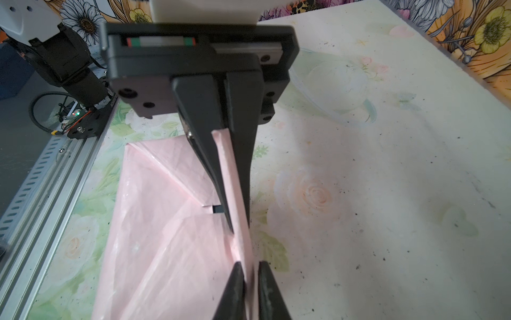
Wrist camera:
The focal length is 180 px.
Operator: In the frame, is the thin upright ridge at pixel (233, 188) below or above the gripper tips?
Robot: above
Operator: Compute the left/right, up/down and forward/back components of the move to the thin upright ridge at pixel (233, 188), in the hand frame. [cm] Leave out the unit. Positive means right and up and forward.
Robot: [-0.7, +4.0, +1.3]
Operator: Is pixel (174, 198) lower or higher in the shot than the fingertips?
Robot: higher
